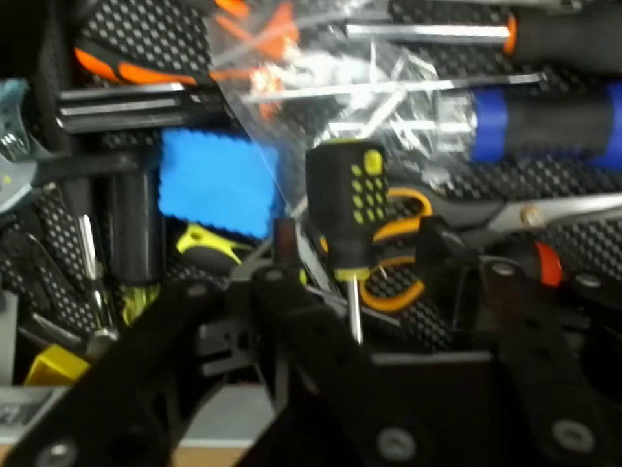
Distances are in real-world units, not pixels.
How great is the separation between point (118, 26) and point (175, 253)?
0.474ft

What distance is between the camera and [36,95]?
0.944 ft

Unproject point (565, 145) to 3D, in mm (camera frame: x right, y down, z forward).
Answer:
(125, -43, 238)

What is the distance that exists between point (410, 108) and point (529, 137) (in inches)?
2.41

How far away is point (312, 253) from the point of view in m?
0.281

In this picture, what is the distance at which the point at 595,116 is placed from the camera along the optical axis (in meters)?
0.230

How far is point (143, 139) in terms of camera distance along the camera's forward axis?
0.288m

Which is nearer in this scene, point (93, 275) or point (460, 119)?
point (460, 119)

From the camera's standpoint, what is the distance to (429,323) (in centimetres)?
30.1

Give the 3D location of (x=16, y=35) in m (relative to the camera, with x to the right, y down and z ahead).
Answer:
(-0.163, -0.110, 0.258)

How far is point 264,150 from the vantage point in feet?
0.901

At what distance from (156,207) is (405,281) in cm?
16.0

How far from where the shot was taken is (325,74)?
264 mm

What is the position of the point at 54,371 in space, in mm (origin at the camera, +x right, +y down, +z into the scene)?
(-173, 93, 314)

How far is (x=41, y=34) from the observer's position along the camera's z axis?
0.274 metres

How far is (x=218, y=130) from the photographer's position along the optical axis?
11.10 inches

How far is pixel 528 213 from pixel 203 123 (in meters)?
0.189

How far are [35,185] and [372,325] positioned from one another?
8.92 inches

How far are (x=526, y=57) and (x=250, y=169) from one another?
0.513 feet
